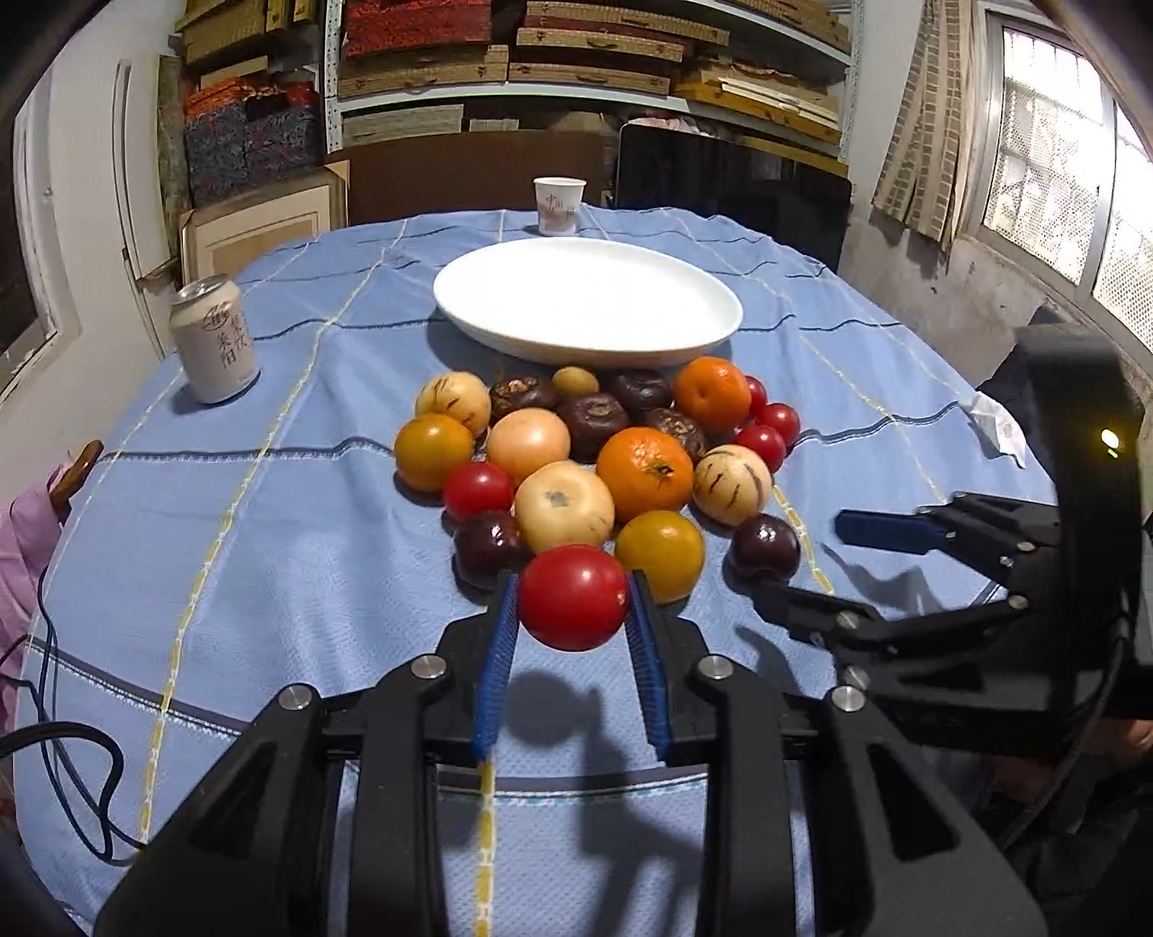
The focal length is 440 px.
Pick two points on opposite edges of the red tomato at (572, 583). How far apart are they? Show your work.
True size ≈ 2.9 cm
Opposite edges: (572, 544), (572, 652)
Size in pixels = 652 - 544 = 108 px
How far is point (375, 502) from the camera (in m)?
0.206
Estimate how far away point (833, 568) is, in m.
0.193
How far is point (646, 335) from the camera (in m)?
0.339
